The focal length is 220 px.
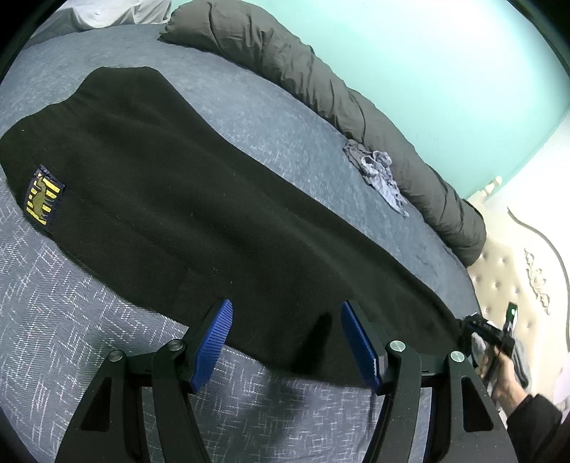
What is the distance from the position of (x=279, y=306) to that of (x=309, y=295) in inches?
1.12

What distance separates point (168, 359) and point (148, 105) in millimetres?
211

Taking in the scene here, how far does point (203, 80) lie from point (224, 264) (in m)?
0.413

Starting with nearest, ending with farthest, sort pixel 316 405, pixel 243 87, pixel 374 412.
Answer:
pixel 316 405, pixel 374 412, pixel 243 87

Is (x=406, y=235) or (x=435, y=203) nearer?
(x=406, y=235)

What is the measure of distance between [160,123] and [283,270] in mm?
174

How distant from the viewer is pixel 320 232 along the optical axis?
0.240 m

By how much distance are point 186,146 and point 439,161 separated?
128.7cm

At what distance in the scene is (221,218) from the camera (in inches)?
6.41

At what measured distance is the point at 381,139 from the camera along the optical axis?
26.69 inches

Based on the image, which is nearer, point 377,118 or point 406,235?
point 406,235

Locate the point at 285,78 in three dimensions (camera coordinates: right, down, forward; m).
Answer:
(0.000, -0.512, 0.540)

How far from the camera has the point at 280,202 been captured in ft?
0.739

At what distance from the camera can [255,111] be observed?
374 millimetres

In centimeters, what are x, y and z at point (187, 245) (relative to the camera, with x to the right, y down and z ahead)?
(-6.8, 0.1, 14.4)

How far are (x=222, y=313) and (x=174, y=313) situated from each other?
47 mm

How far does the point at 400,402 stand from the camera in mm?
47

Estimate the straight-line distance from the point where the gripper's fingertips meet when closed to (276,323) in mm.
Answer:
45

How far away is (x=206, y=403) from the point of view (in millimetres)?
108

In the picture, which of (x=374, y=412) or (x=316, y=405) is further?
(x=374, y=412)

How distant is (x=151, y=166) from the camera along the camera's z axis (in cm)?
13.9

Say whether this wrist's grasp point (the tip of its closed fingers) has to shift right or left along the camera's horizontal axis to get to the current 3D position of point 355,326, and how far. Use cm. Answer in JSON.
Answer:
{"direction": "right", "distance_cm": 3.4}

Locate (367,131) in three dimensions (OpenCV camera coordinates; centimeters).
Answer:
(28.6, -39.1, 65.8)

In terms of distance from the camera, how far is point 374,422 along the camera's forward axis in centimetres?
17.6

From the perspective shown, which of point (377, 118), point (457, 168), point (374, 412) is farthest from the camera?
point (457, 168)

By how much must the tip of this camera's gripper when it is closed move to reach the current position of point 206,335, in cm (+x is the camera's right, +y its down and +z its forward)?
(-3.3, 0.4, -4.8)

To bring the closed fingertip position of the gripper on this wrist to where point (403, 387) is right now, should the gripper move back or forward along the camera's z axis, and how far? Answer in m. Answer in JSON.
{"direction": "back", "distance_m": 0.078}
